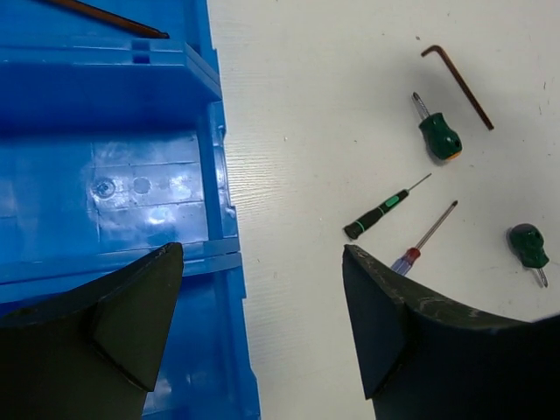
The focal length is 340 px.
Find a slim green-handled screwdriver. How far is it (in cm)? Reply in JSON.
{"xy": [356, 227], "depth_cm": 38.6}
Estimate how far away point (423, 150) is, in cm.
44.3
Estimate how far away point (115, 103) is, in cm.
29.6
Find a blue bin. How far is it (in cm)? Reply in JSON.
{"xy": [114, 174], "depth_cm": 33.3}
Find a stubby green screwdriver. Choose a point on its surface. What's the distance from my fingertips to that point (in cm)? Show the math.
Where the fingertips would meet: at (261, 252), depth ≈ 14.9 cm
Stubby green screwdriver: at (526, 240), depth ≈ 44.2 cm
Ahead = object depth - fingertip depth = 44.2 - 14.9 = 29.3 cm
Right of the fingertips ≈ 33.5 cm
Down from the fingertips ≈ 1.8 cm
Total distance = √(ahead² + right² + down²) = √(29.3² + 33.5² + 1.8²) = 44.5 cm
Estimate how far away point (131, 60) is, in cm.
24.7
